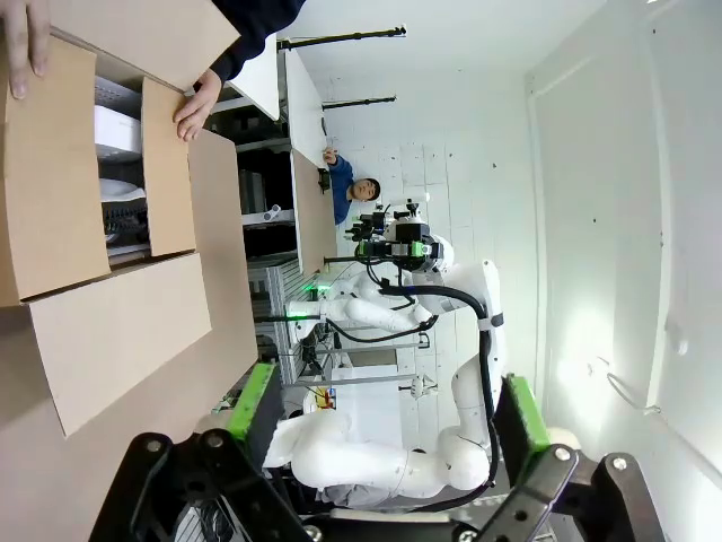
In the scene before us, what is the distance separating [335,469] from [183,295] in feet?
1.628

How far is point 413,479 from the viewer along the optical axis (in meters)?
0.815

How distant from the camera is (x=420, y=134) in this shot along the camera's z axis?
10.493ft

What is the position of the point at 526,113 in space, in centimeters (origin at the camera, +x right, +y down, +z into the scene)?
(140.8, -139.6, 312.1)

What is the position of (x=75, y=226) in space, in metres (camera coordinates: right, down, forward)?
(-0.278, -0.049, 0.327)

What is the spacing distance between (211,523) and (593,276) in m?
2.650

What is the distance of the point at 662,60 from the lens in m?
1.456

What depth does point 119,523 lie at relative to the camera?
7.1 centimetres

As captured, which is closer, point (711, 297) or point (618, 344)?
point (711, 297)

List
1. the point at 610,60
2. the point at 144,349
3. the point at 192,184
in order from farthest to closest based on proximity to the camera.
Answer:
the point at 610,60, the point at 192,184, the point at 144,349

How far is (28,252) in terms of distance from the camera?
0.264m

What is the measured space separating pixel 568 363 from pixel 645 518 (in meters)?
3.316

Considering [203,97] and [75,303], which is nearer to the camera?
[75,303]

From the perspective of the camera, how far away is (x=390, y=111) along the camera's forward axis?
316.5 cm

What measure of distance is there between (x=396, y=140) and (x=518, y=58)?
1202 mm

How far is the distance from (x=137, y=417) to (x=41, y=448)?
206 mm

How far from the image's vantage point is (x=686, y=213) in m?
1.548

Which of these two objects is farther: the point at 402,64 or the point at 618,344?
the point at 402,64

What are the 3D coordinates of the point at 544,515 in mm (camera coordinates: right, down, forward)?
(42, 55, 77)

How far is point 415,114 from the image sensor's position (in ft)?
10.386

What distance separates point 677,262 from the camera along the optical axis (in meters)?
1.651

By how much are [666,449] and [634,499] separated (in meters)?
2.439

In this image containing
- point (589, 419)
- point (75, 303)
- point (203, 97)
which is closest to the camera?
point (75, 303)
